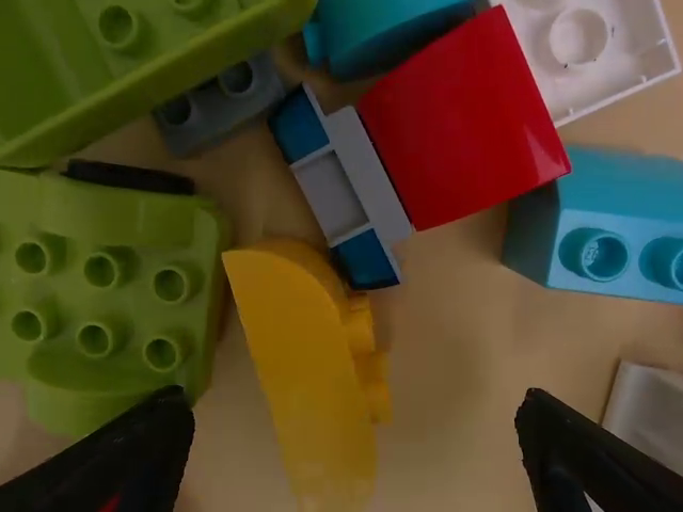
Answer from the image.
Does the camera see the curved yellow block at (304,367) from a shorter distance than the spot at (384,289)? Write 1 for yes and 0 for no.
1
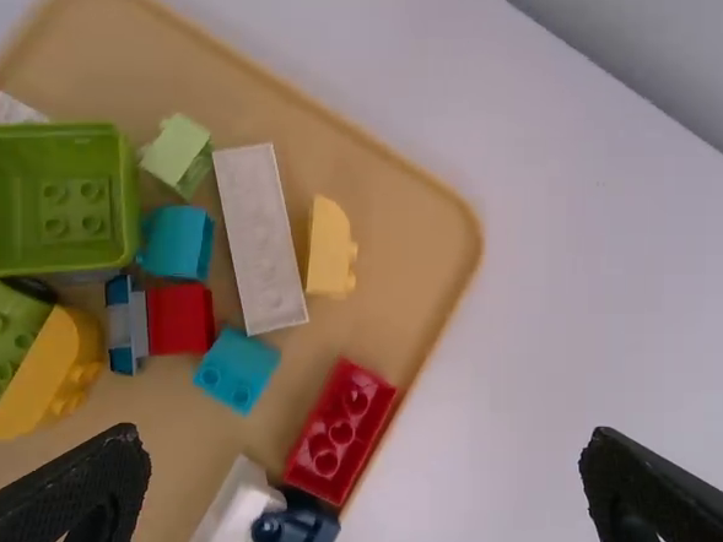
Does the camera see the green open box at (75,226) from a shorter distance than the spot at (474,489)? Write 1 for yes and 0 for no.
1
